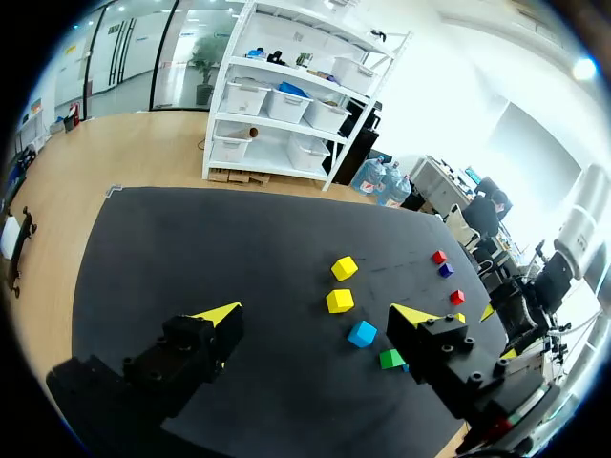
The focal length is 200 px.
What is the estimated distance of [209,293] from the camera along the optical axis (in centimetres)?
24.7

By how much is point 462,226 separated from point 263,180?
1798 millimetres

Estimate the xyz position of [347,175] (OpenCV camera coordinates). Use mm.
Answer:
(336, -604, 2008)

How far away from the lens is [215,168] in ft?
4.678

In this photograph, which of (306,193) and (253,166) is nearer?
(253,166)

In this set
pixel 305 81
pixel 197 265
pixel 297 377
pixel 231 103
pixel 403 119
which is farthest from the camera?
pixel 403 119

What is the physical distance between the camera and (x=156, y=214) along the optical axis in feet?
0.909

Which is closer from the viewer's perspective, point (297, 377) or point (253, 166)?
point (297, 377)

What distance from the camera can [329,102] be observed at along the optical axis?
139.0cm

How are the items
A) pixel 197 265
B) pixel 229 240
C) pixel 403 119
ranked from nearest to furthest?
pixel 197 265 → pixel 229 240 → pixel 403 119

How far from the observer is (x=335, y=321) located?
0.299 metres

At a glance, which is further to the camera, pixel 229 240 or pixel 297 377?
pixel 229 240

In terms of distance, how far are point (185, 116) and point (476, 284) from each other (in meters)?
3.196

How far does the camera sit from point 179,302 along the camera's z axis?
215mm

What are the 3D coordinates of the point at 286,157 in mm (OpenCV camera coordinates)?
(-250, -679, 1711)

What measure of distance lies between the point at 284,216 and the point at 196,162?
5.024 ft

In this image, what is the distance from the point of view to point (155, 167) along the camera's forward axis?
47.72 inches

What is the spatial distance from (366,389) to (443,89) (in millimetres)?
2854

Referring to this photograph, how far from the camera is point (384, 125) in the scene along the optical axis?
1.956 meters

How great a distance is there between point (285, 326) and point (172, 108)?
3208 mm

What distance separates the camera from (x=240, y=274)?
28.7 centimetres

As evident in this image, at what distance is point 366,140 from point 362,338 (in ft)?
5.946

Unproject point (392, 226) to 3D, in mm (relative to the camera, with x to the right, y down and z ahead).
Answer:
(231, -20, 564)
